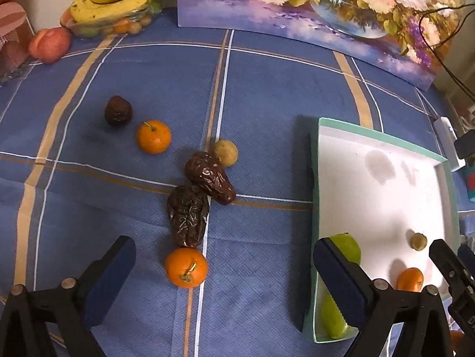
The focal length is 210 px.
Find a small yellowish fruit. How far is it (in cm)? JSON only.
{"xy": [226, 153], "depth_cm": 20.4}
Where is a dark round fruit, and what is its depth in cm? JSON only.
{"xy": [117, 110], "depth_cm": 21.3}
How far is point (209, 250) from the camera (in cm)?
18.8
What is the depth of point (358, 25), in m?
0.26
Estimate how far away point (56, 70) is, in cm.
27.6
